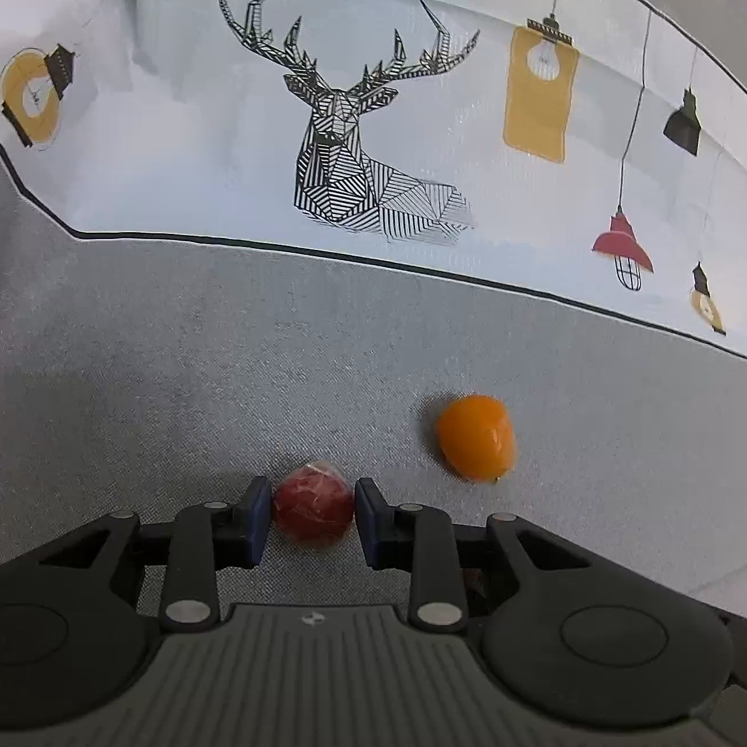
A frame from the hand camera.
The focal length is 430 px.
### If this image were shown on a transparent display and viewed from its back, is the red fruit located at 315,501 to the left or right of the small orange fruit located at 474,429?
right

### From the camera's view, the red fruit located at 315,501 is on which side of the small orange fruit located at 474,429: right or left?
left

